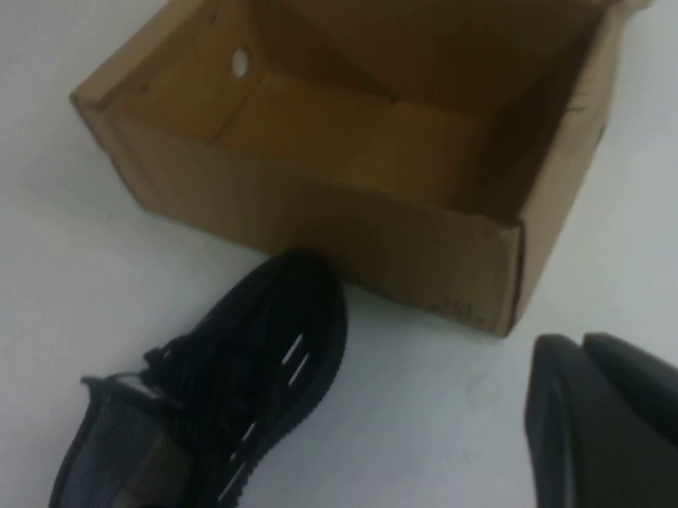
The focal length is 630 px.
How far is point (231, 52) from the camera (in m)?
0.566
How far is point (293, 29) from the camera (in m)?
0.585
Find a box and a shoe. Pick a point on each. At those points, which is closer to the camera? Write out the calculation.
Box: pixel (413, 140), depth ≈ 55.3 cm
Shoe: pixel (175, 434), depth ≈ 34.3 cm
Compare the depths: 34.3 < 55.3
Closer: shoe
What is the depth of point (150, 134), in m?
0.433
